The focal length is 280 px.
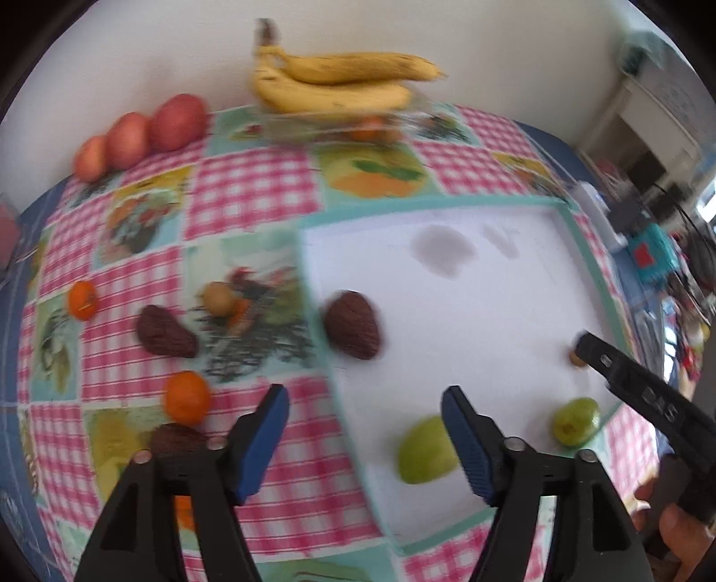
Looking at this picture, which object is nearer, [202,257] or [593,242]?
[202,257]

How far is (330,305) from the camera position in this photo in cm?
16.1

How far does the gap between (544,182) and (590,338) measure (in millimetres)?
272

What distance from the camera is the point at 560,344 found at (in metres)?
0.204

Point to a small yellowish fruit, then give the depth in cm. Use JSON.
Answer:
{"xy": [218, 298], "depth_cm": 16.3}

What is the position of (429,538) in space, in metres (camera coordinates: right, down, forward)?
(0.042, 0.140, 0.126)

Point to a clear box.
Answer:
(328, 128)

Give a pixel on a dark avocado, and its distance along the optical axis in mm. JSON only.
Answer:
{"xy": [352, 325], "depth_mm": 160}

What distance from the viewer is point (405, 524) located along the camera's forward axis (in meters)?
0.144

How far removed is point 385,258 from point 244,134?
0.241 meters

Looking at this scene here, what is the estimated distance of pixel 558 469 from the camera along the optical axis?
0.061 meters

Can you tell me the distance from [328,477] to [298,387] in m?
0.063

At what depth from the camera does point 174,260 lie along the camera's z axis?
0.185m

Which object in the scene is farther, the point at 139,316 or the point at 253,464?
the point at 139,316

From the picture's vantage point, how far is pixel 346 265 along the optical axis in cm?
19.8

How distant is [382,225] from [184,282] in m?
0.164

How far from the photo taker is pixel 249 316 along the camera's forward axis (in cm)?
18.3

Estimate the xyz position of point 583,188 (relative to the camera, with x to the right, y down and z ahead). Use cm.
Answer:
(33.9, -19.4, 28.6)

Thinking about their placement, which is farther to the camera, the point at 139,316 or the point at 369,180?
the point at 369,180

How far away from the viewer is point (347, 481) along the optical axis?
0.154 m
